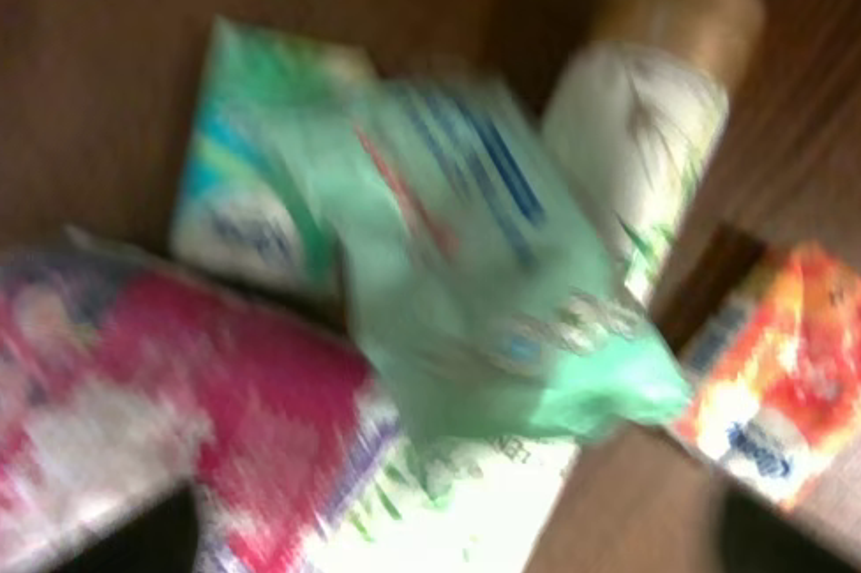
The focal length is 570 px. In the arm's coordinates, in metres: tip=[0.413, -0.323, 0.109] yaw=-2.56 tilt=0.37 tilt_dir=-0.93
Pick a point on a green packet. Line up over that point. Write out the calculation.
Green packet: at (512, 344)
Where the gripper would land: (453, 436)
Gap right in the picture ≈ 0.013 m
Gap up in the picture ≈ 0.022 m
Picture right, in the arm's axes = (cos(yaw), sin(yaw)) = (cos(-2.56), sin(-2.56)) = (-0.836, -0.549)
Picture up, in the arm's axes = (-sin(yaw), cos(yaw)) = (0.549, -0.836)
Move = gap right · picture right + gap up · picture up = 0.013 · (-0.836, -0.549) + 0.022 · (0.549, -0.836) = (0.001, -0.026) m
Goal = tip + move = (0.413, -0.323) + (0.001, -0.026) = (0.414, -0.349) m
Length of the move = √(0.001² + (-0.026)²) = 0.026 m
Already lined up (within 0.02 m)? 0.026 ≥ 0.02, so no
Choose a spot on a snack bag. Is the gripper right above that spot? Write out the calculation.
Snack bag: at (805, 351)
Where the gripper would land: (453, 436)
Gap right in the picture ≈ 0.110 m
Gap up in the picture ≈ 0.014 m
Picture right, in the arm's axes = (cos(yaw), sin(yaw)) = (cos(-2.56), sin(-2.56)) = (-0.836, -0.549)
Picture up, in the arm's axes = (-sin(yaw), cos(yaw)) = (0.549, -0.836)
Move = gap right · picture right + gap up · picture up = 0.110 · (-0.836, -0.549) + 0.014 · (0.549, -0.836) = (-0.084, -0.072) m
Goal = tip + move = (0.413, -0.323) + (-0.084, -0.072) = (0.329, -0.395) m
Length of the move = √((-0.084)² + (-0.072)²) = 0.111 m
Lined up (within 0.02 m)? 0.111 ≥ 0.02, so no
